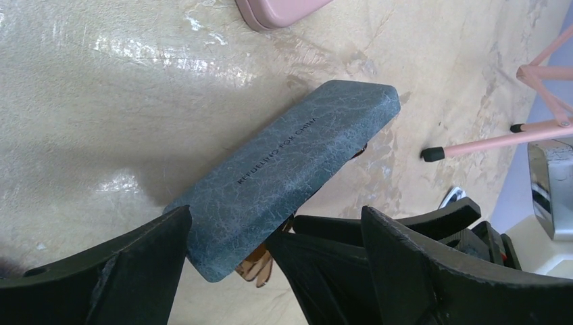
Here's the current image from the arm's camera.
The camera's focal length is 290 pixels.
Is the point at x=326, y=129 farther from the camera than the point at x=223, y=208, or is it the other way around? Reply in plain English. The farther one is the point at x=326, y=129.
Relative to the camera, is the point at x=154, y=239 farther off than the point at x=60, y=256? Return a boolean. False
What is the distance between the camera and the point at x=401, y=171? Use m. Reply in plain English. Maybe 0.382 m.
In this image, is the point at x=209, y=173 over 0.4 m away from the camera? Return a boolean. False
